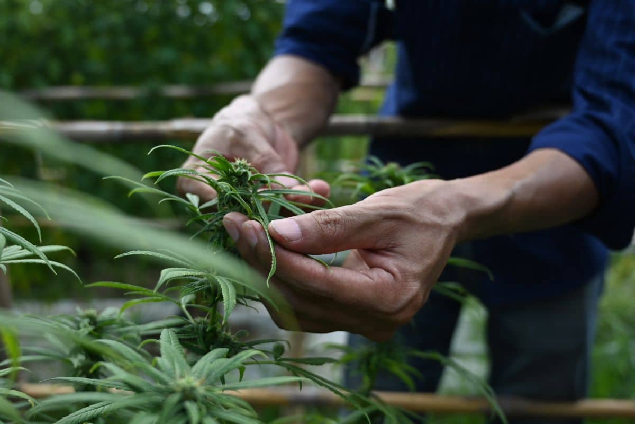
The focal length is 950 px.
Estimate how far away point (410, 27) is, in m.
0.961
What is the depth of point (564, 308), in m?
1.003
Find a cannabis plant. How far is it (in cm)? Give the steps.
Location: (232, 196)
Edges: (130, 181), (321, 208)
Span in pixels = √((321 - 130)² + (208 - 181)²) = 193 px
Physical span ≈ 11.8 cm
Depth = focal length · physical span / span in pixels = 950 · 11.8 / 193 = 58.1 cm
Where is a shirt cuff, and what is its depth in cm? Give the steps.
Location: (321, 60)
Edges: (278, 40), (359, 77)
Span in pixels = √((359 - 278)² + (77 - 40)²) = 89 px
Physical span ≈ 9.1 cm
Depth = focal length · physical span / span in pixels = 950 · 9.1 / 89 = 97.1 cm
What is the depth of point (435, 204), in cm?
66.2
